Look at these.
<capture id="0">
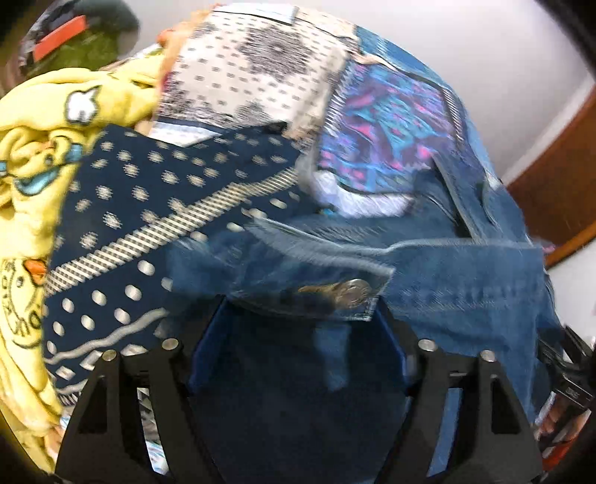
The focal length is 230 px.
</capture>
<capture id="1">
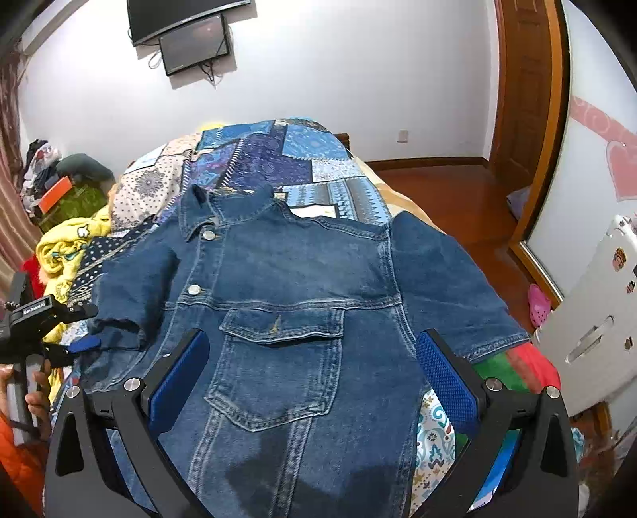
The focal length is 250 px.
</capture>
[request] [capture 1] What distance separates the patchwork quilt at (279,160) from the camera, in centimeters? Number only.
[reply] 61.1
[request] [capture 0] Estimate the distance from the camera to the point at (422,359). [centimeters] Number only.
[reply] 6.4
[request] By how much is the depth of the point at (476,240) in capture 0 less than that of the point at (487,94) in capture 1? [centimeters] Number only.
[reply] 108.3
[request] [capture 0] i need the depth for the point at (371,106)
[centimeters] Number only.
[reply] 26.5
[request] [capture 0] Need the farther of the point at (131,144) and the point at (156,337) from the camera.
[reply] point at (131,144)
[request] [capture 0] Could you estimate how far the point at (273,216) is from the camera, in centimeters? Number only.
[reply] 16.9
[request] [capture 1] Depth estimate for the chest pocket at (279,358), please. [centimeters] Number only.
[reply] 21.9
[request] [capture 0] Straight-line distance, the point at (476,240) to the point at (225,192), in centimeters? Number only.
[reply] 19.5
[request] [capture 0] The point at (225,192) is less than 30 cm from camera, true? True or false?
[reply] true
